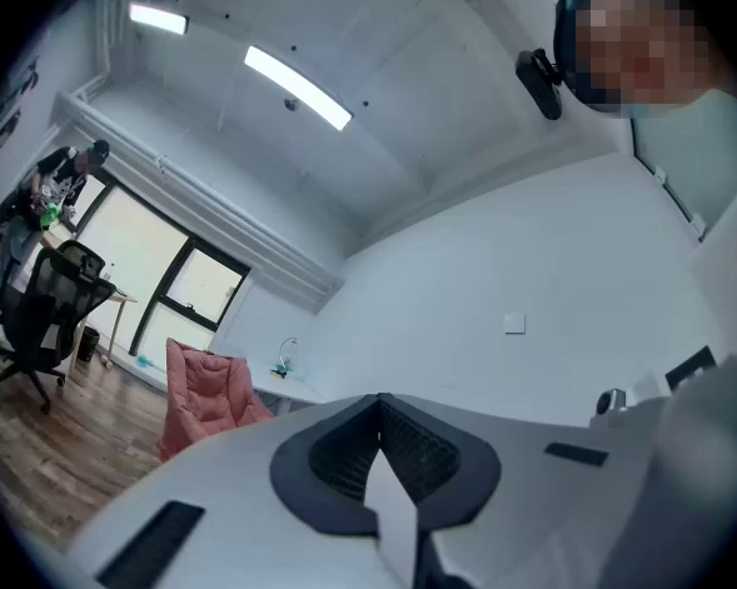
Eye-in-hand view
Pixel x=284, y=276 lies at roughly two hundred thirty-seven centimetres from the camera.
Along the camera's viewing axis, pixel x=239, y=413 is eighty-nine centimetres out.
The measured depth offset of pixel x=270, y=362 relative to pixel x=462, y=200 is sixty-one centimetres.
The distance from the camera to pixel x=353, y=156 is two hundred four centimetres.
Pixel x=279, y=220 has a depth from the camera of two hundred twenty-one centimetres.
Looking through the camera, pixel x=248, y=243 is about two hundred six centimetres away.
